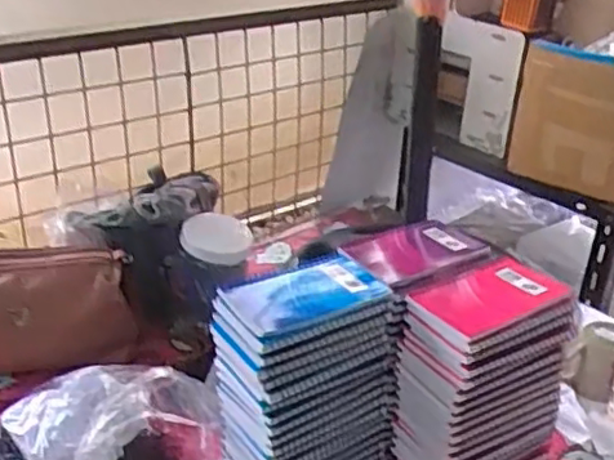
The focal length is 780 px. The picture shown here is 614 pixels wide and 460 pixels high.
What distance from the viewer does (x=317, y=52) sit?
131.0 centimetres

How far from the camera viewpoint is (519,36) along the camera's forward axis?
1.21 meters

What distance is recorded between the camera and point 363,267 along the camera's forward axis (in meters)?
0.71

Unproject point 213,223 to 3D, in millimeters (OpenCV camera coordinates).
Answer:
(-128, -9, 1084)

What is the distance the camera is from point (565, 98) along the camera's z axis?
3.780 feet

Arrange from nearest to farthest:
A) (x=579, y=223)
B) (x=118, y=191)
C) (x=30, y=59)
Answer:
(x=30, y=59) < (x=118, y=191) < (x=579, y=223)

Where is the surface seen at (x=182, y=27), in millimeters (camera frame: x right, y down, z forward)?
(-174, -286, 1114)

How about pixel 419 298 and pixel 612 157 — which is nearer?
pixel 419 298

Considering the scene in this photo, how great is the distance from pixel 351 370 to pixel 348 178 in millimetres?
793

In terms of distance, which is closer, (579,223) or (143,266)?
(143,266)

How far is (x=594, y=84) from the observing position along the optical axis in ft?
3.66

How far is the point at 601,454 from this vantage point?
2.902ft

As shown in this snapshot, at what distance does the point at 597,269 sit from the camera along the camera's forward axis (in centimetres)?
118.2

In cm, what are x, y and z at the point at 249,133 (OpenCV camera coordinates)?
(-9.1, -15.5, 125.8)

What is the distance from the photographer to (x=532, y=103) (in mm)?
1207

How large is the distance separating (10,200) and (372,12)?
0.67 metres

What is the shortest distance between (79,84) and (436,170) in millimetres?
738

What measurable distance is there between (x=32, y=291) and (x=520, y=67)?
2.519 feet

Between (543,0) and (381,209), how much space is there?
1.538ft

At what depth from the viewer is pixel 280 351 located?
628 mm

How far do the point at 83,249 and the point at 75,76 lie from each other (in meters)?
0.24

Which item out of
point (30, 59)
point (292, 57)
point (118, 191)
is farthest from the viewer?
point (292, 57)

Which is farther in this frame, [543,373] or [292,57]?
[292,57]
